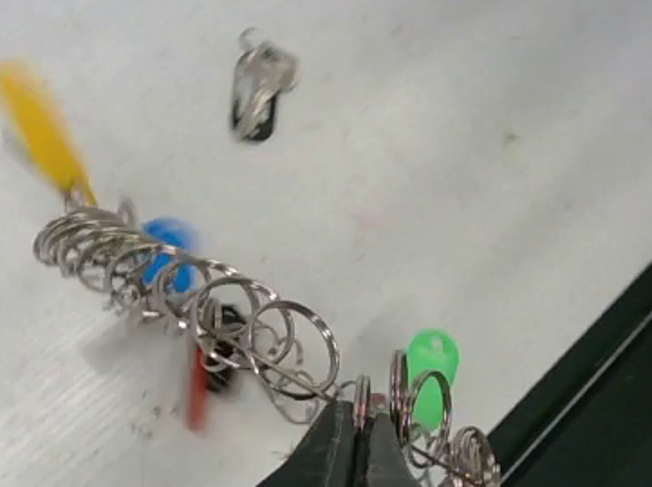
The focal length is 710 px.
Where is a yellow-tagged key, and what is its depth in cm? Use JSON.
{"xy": [33, 114], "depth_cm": 32.6}
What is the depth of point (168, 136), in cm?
34.2
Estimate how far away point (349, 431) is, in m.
0.126
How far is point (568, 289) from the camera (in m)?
0.391
